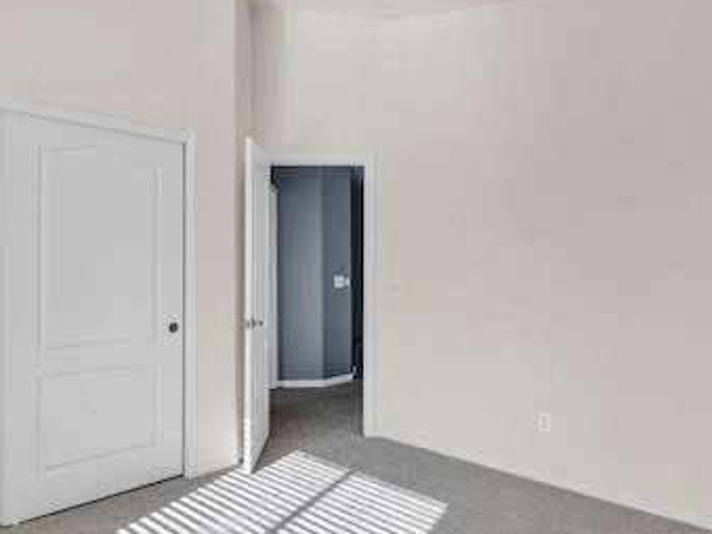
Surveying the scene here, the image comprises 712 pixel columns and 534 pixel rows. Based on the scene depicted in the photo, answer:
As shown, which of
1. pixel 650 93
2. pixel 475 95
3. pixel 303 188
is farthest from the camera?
pixel 303 188

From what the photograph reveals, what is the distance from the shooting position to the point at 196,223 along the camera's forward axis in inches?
133

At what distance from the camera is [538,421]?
3.46m

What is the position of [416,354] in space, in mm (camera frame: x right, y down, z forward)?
(419, 590, 3984)

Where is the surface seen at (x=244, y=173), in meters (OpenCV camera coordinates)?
(-0.67, -0.57, 3.55)

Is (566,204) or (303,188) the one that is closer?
(566,204)

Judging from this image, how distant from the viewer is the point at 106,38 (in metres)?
3.00

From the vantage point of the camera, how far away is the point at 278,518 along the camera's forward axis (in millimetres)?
2909

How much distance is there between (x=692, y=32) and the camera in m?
2.91

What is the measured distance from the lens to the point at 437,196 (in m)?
3.85

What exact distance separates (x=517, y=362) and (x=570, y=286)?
1.86ft

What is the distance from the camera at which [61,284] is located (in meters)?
2.94

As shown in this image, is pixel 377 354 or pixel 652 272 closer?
pixel 652 272

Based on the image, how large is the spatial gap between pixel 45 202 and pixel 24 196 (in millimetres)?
98

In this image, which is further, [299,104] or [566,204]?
[299,104]

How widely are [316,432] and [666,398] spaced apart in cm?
234

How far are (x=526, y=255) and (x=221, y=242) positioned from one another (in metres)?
1.82

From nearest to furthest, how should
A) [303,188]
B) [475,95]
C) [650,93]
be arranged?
[650,93] < [475,95] < [303,188]

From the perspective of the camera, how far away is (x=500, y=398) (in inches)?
142

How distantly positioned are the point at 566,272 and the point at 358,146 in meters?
1.64

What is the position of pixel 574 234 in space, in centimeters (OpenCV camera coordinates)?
(125, -19, 330)

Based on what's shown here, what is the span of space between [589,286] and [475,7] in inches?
73.1

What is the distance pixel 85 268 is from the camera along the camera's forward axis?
301 cm
